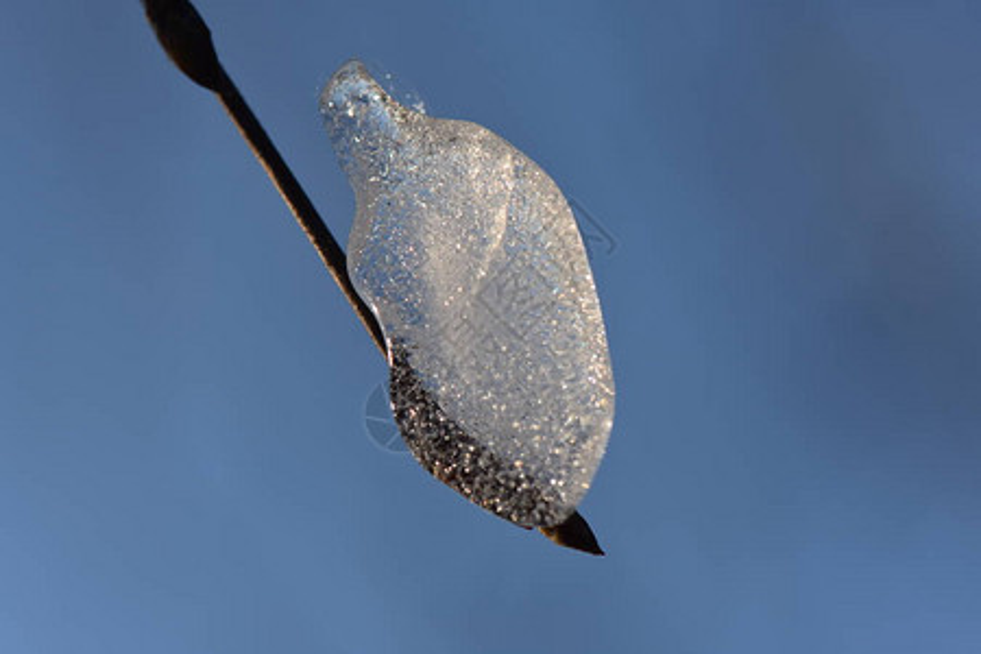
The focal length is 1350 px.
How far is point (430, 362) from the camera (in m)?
0.084
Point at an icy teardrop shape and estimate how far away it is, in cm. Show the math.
Pixel: (474, 301)
Opposite edges: (356, 62), (561, 519)
Span in pixels = √((561 − 356)² + (519 − 62)²) = 501 px
Real span ≈ 3.1 cm
Distance = focal length × real span / span in pixels = 1350 × 3.1 / 501 = 8.4 cm
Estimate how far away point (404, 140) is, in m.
0.088
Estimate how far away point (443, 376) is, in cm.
8.4
